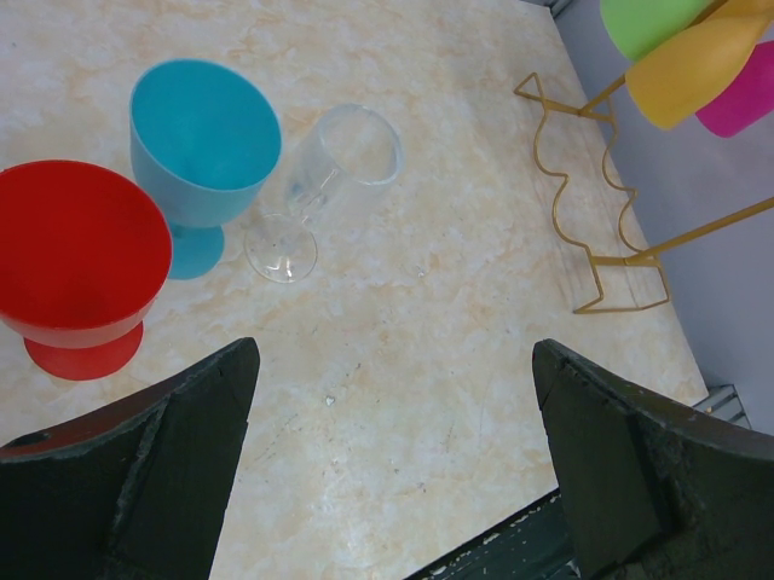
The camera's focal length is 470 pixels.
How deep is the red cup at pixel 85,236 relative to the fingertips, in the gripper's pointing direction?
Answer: 0.105 m.
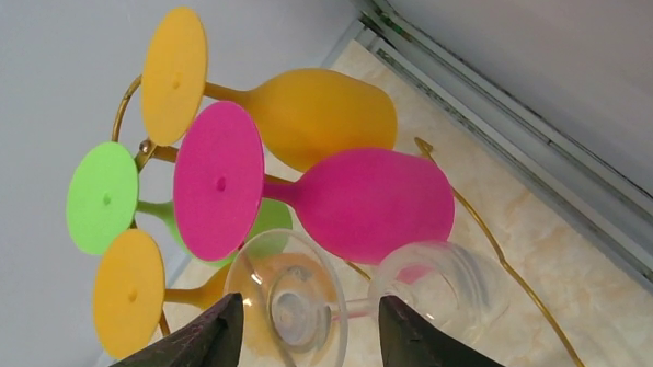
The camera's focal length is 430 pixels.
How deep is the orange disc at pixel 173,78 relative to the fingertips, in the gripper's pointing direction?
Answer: 0.143 m.
